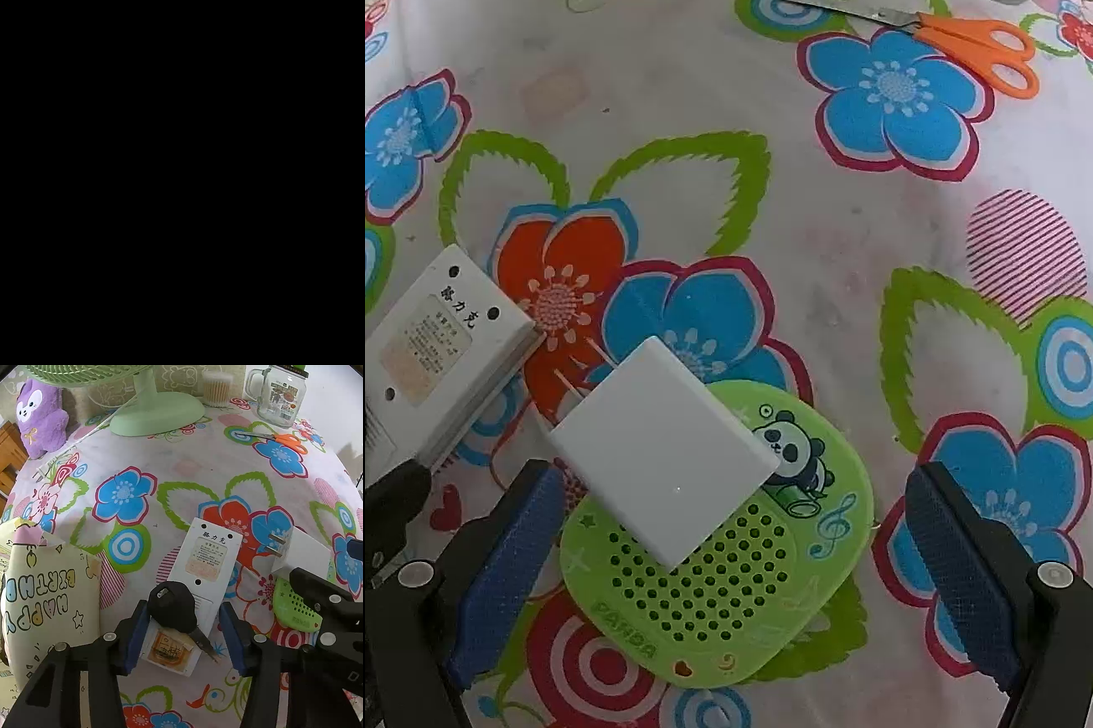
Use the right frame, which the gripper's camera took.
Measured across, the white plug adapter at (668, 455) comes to 45 millimetres.
